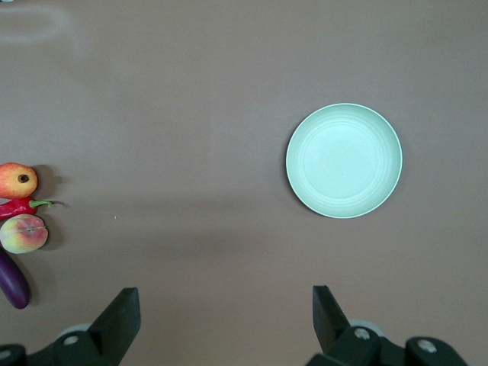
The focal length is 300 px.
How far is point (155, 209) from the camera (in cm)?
62.6
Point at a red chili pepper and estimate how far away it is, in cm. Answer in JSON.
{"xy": [14, 207], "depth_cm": 60.8}
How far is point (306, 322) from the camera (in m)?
0.628
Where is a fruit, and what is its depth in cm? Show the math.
Position in the image: (24, 232)
Endpoints: (15, 216), (30, 251)
Size in pixels = √((30 - 15)² + (251 - 216)²) = 38 px
Real size ≈ 7.7 cm
Distance from the camera = focal length · real size / size in pixels = 300 · 7.7 / 38 = 60.8 cm
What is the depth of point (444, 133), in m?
0.584
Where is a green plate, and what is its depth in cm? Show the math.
Position in the image: (345, 149)
Endpoints: (286, 160), (402, 160)
Size in pixels = 402 - 286 = 116 px
Real size ≈ 22.6 cm
Distance from the camera = focal length · real size / size in pixels = 300 · 22.6 / 116 = 58.4 cm
